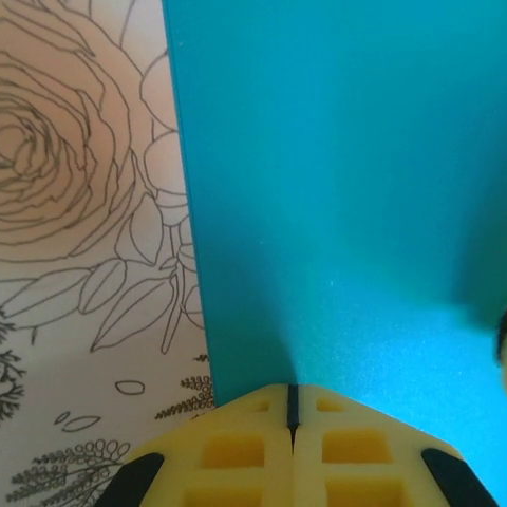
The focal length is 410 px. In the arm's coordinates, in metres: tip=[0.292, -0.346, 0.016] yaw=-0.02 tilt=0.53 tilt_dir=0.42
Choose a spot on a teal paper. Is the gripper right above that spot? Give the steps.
Teal paper: at (367, 139)
Going straight down, the gripper lands at: (290, 402)
Offset right in the image ≈ 0.018 m
Offset up in the image ≈ 0.058 m
Image right, in the arm's axes = (cos(yaw), sin(yaw)) = (cos(-0.02), sin(-0.02)) = (1.000, -0.020)
Image up, in the arm's axes = (-sin(yaw), cos(yaw)) = (0.020, 1.000)
Move = offset right · image right + offset up · image up = 0.018 · (1.000, -0.020) + 0.058 · (0.020, 1.000) = (0.019, 0.058) m
Goal = tip + move = (0.292, -0.346) + (0.019, 0.058) = (0.311, -0.288) m
Distance to move = √(0.019² + 0.058²) = 0.061 m
Lined up (within 0.02 m)? 0.061 ≥ 0.02, so no
